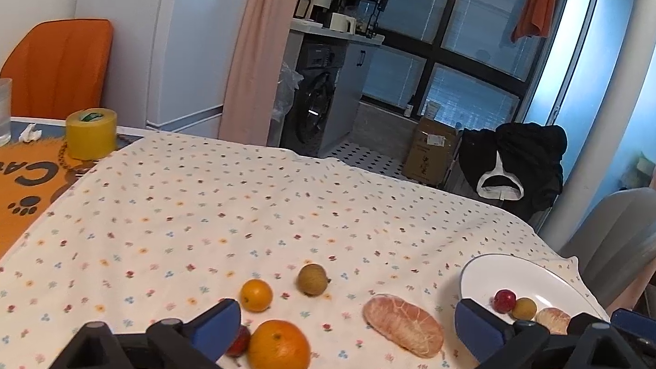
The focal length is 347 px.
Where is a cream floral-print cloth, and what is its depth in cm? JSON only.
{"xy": [260, 207], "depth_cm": 38.5}
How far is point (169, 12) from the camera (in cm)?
68.7
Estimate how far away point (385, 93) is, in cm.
278.0
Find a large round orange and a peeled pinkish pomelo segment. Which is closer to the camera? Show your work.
Large round orange: pixel (278, 351), depth ≈ 20.4 cm
Peeled pinkish pomelo segment: pixel (404, 326), depth ≈ 27.5 cm
Comparison: 20.4 < 27.5
Closer to the camera: large round orange
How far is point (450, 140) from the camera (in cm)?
246.3
